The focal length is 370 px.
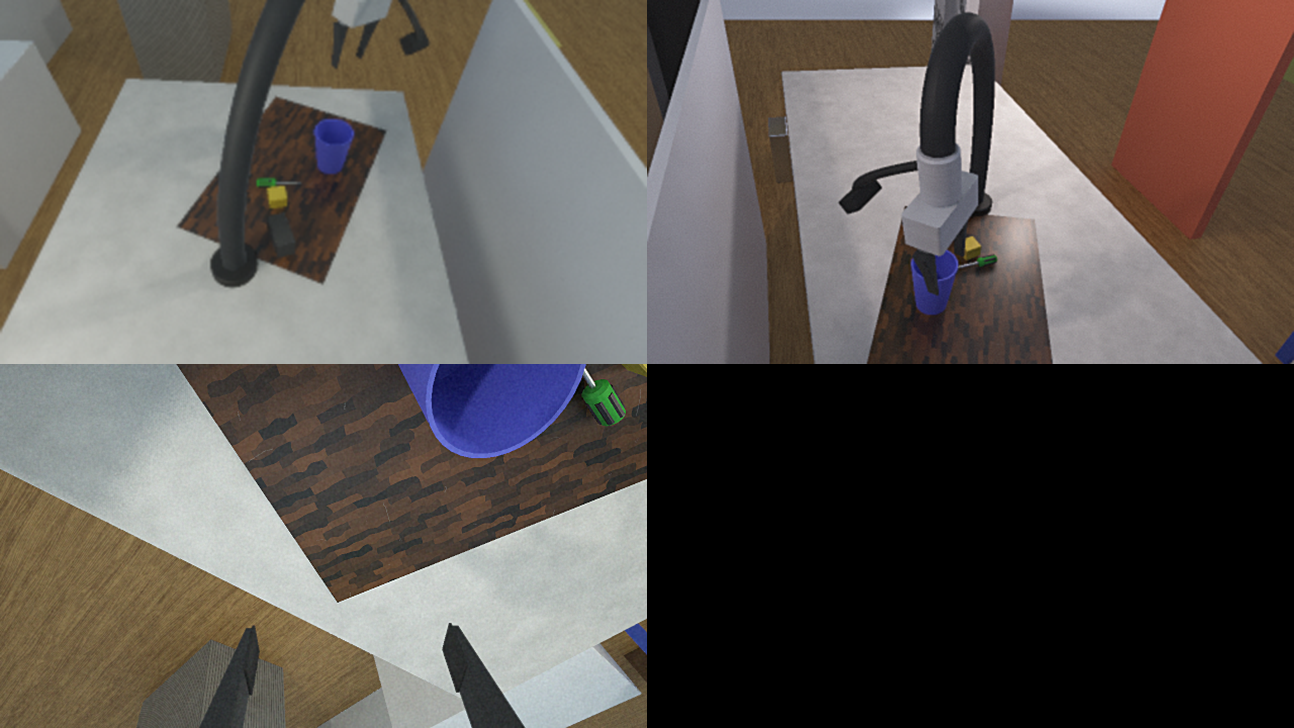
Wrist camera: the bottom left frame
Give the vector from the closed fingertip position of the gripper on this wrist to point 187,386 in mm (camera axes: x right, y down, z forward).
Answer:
(-115, -160, 124)

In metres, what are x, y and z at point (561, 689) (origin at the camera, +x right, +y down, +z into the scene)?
(0.882, 0.530, 1.367)

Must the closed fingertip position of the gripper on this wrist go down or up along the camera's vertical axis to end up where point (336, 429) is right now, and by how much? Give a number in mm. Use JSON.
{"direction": "up", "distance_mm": 139}

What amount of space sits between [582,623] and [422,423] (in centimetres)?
44.2

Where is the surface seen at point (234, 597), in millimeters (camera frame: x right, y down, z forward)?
(-390, 222, 1608)

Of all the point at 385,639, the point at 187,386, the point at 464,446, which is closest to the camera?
the point at 464,446

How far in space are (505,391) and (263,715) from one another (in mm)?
1743

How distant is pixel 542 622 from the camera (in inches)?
21.21

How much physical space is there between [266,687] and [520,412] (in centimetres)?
181.2

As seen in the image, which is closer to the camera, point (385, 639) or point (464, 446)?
point (464, 446)

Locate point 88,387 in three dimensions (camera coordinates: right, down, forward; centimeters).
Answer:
(-17.4, -11.7, 27.3)

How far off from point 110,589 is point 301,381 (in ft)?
4.931

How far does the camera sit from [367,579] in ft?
1.427

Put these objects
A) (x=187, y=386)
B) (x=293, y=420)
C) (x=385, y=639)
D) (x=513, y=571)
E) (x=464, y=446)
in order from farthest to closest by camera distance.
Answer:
(x=385, y=639), (x=513, y=571), (x=293, y=420), (x=187, y=386), (x=464, y=446)

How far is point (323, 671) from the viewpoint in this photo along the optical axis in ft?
6.771

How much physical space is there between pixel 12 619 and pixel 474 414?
1934mm

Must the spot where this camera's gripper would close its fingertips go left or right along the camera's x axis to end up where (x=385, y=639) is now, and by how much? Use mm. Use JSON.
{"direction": "right", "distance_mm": 76}

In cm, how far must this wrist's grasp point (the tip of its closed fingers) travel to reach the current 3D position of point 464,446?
14.1

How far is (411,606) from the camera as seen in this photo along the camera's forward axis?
479mm

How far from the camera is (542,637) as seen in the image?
0.565 meters

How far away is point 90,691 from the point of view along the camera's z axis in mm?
1920

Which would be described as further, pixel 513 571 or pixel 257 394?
pixel 513 571

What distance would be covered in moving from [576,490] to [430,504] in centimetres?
15.9

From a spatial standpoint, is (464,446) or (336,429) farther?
(336,429)

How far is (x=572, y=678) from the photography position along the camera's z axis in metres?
1.326

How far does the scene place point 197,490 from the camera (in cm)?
33.8

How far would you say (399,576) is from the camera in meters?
0.438
